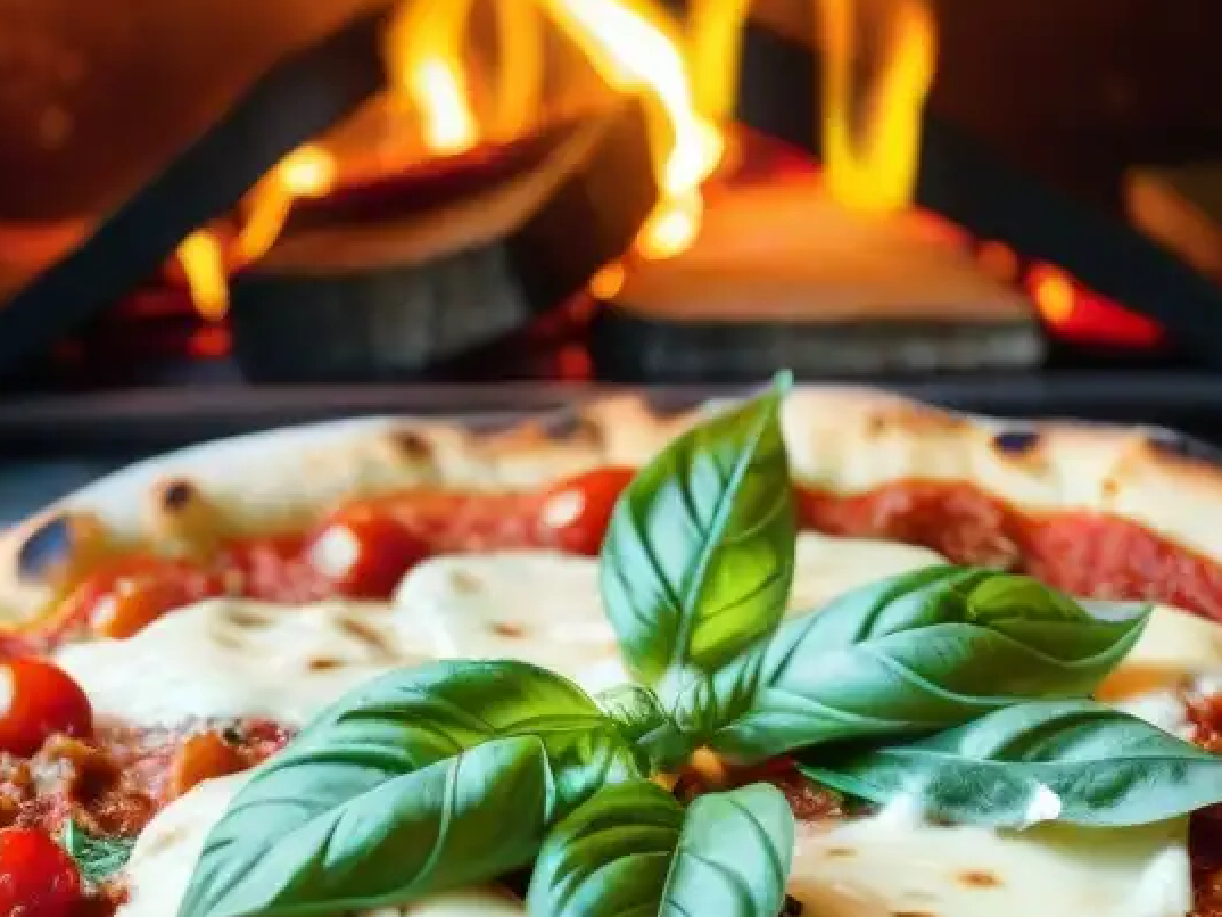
which farther the basil sprig at x=717, y=688 or the burning log at x=811, y=294 = burning log
distance camera to the pizza at x=713, y=872 (mm) = 543
